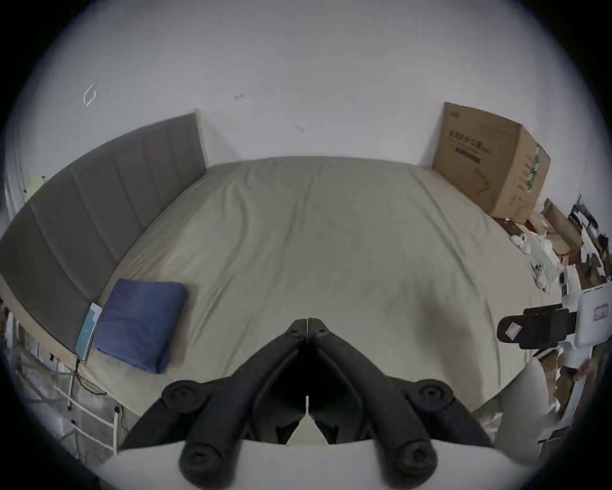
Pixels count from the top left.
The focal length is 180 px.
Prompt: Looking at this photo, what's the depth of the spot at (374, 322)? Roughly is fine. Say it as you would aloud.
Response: twenty-seven centimetres

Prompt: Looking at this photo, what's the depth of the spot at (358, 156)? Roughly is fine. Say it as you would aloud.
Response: ninety-eight centimetres

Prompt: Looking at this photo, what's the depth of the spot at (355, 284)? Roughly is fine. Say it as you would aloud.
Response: thirty-three centimetres

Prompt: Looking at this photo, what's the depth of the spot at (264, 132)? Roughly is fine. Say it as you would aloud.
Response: eighty-eight centimetres

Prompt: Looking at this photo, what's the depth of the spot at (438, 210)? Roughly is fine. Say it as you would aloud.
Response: fifty-four centimetres

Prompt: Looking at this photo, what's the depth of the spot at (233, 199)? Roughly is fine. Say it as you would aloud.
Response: fifty-eight centimetres

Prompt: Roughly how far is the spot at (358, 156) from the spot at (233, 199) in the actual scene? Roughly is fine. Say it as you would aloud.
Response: seventy-nine centimetres

